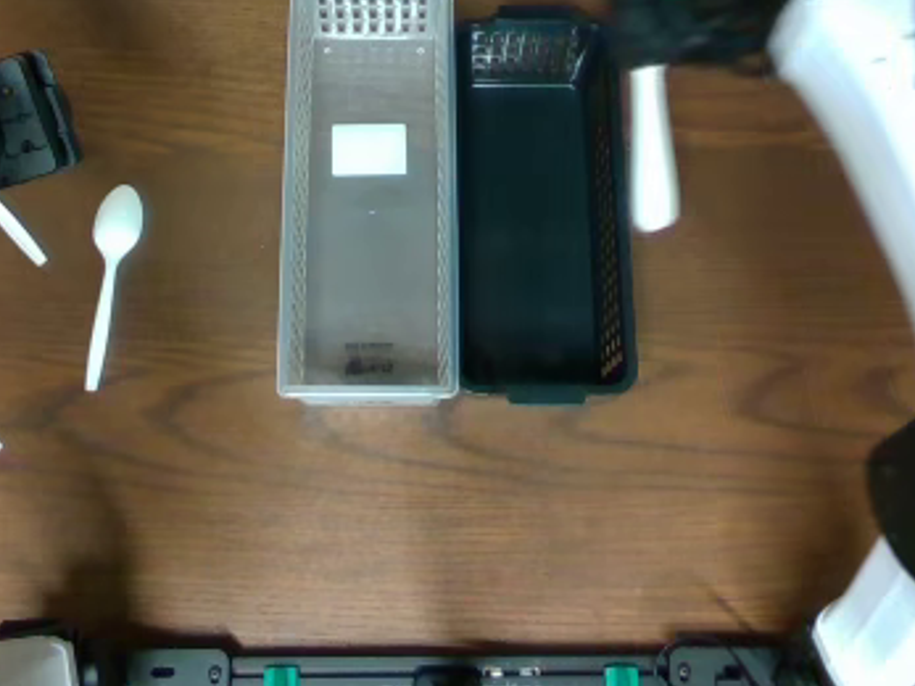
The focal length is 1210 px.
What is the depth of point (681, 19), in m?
0.664
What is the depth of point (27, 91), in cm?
64.1
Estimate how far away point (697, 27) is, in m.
0.656
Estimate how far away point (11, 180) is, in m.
0.652
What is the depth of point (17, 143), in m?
0.648
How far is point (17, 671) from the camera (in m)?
0.630
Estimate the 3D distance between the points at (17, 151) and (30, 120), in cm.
1.9
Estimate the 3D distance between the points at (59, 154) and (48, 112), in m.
0.026
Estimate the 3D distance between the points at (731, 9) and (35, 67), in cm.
37.3
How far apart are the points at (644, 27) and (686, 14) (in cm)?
4.4
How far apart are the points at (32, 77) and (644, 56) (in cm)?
34.3
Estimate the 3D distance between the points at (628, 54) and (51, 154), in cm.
33.0
